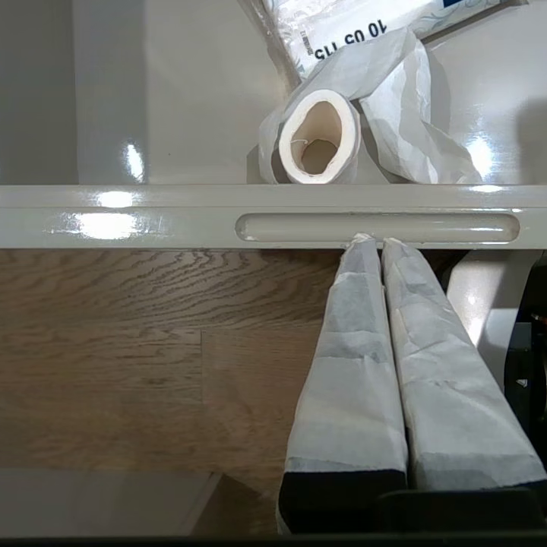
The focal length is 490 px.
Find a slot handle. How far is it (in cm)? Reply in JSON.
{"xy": [304, 227], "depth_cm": 22.2}
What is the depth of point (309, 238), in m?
0.223
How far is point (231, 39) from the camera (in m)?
0.412
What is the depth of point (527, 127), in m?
0.418
